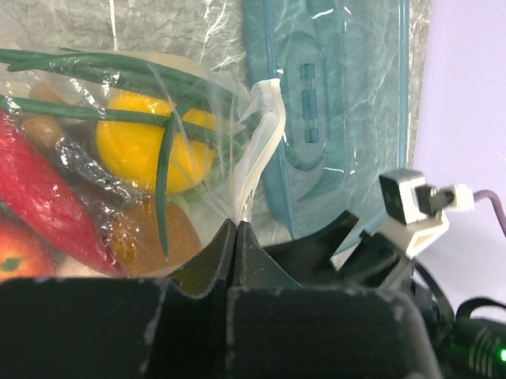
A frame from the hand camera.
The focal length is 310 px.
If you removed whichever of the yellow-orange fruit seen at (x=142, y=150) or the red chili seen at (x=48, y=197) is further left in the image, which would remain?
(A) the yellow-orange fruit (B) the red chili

A

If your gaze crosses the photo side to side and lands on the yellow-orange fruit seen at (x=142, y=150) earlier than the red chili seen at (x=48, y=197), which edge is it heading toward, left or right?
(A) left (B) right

A

